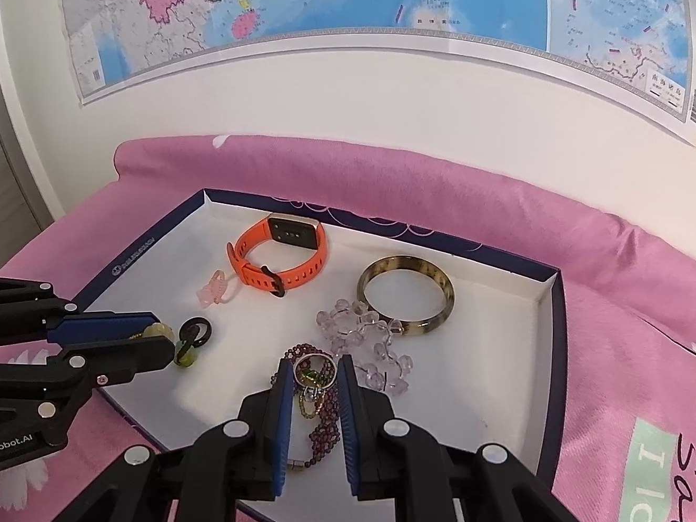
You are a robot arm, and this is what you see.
I'm wondering whether the orange watch is less wide than 1 inch.
Answer:
No
Where along the depth axis is the orange watch, counting from the camera?
Answer:
9.3 inches
